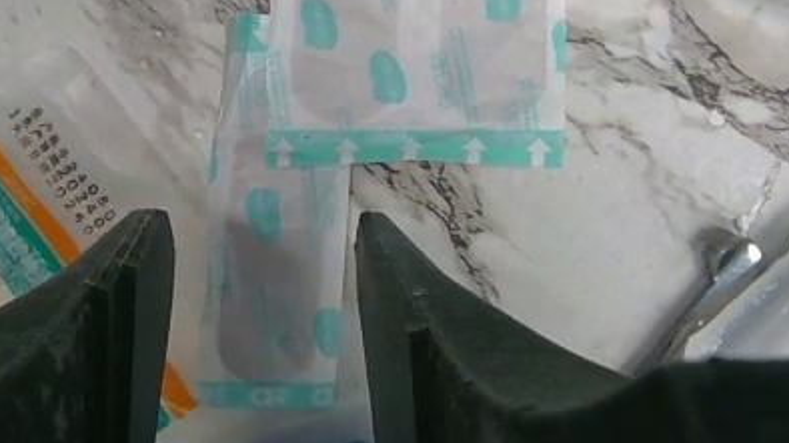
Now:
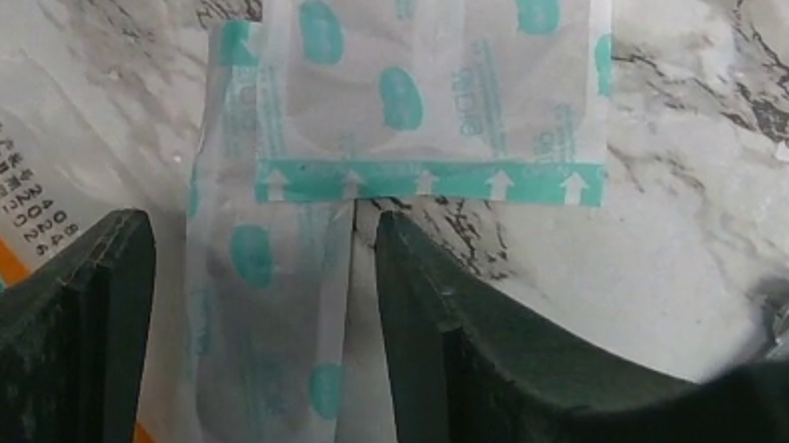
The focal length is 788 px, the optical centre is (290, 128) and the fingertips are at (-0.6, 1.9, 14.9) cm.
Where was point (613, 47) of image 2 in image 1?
[568, 30]
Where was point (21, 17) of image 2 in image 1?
[64, 16]
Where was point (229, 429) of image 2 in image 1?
[245, 366]
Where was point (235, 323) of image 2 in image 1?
[250, 273]
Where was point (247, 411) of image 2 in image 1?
[261, 350]
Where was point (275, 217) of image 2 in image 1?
[283, 180]
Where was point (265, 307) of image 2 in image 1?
[275, 258]
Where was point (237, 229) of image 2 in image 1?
[251, 191]
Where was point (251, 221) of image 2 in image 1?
[263, 184]
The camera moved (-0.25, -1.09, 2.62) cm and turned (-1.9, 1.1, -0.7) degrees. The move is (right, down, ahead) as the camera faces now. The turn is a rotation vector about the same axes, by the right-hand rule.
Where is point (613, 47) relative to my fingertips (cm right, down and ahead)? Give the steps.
In image 1: (568, 30)
Lens distortion: small
Corrected for the turn = (568, 30) rotated by (1.9, -1.1, 0.7) degrees = (554, 7)
Parallax in x = 554 - 613 = -59 px
Pixels from centre = 554 - 290 = 264 px
Depth = (focal length · move right - pixels from centre · move ahead) / parallax = (788 · (-0.25) - 264 · 2.62) / (-59) = (-197 - 691.68) / (-59) = -888.68 / (-59) = 15.1 cm
Right of the camera = (x - centre x) · depth / focal length = (613 - 290) · 15.1 / 788 = 6.2 cm
Down from the camera = (y - centre y) · depth / focal length = (47 - 128) · 15.1 / 788 = -1.6 cm
Offset = (right, down, depth) - fingertips = (6.2, -1.6, 15.1) - (-0.6, 1.9, 14.9) = (6.8, -3.5, 0.2) cm
Between the fingers? no
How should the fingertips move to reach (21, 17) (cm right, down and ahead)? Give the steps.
In image 1: (64, 16)
Lens distortion: small
Corrected for the turn = (64, 16) rotated by (1.9, -1.1, 0.7) degrees = (48, -14)
Parallax in y = -14 - 17 = -31 px
Pixels from centre = -14 - 128 = -142 px
Depth = (focal length · move down - pixels from centre · move ahead) / parallax = (788 · (-1.09) - (-142) · 2.62) / (-31) = (-858.92 - (-372.04)) / (-31) = -486.88 / (-31) = 15.7 cm
Right of the camera = (x - centre x) · depth / focal length = (21 - 290) · 15.7 / 788 = -5.4 cm
Down from the camera = (y - centre y) · depth / focal length = (17 - 128) · 15.7 / 788 = -2.2 cm
Offset = (right, down, depth) - fingertips = (-5.4, -2.2, 15.7) - (-0.6, 1.9, 14.9) = (-4.8, -4.1, 0.8) cm
Between the fingers? no
